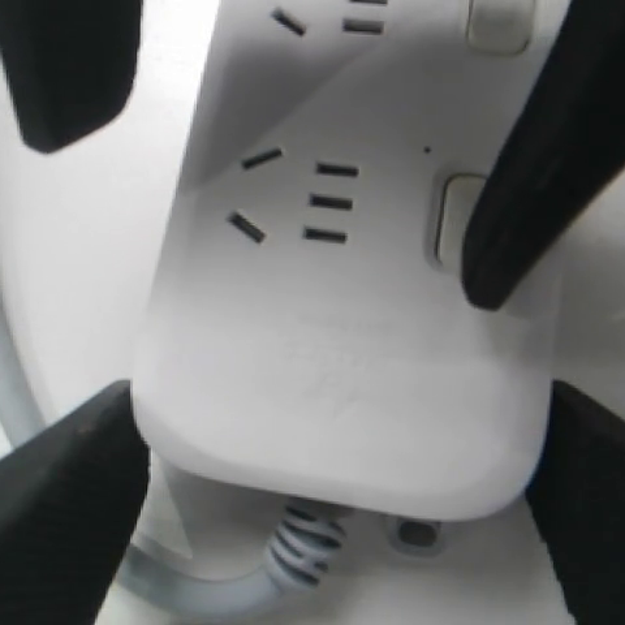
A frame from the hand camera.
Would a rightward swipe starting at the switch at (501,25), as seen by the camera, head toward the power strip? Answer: no
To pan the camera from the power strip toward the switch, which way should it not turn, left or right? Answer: left
